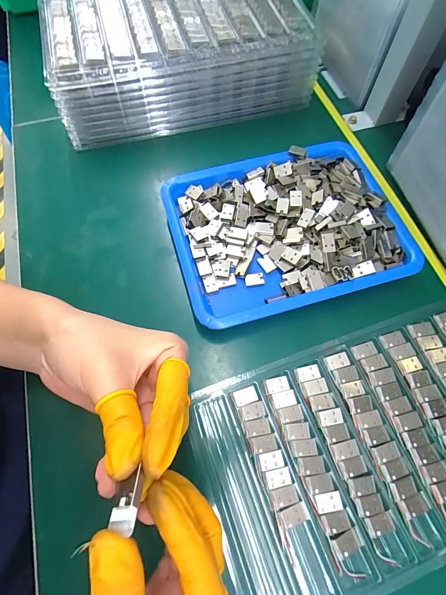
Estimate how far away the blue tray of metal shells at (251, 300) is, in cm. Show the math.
Opposite edges: (182, 275), (397, 213)
Actual size: about 22.0 cm
Size in pixels = sqrt((397 - 182)^2 + (275 - 213)^2) = 224 px
Focal length: about 320 px
Distance from the camera = focal length * actual size / size in pixels = 320 * 22.0 / 224 = 31.4 cm
